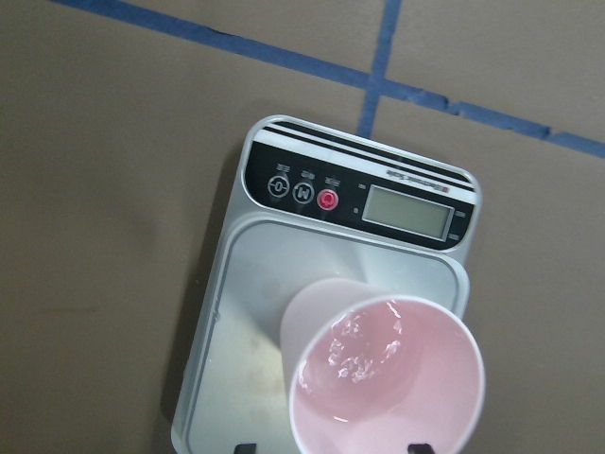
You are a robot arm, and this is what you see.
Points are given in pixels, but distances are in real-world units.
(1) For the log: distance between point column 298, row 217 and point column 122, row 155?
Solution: 10.4 cm
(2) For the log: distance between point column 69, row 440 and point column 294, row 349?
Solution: 17.7 cm
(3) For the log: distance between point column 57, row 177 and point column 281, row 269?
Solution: 13.3 cm
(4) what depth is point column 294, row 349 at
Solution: 17.3 cm
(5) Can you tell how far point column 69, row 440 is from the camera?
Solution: 25.8 cm
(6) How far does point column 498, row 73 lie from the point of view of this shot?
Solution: 28.6 cm
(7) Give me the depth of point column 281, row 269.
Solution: 23.8 cm
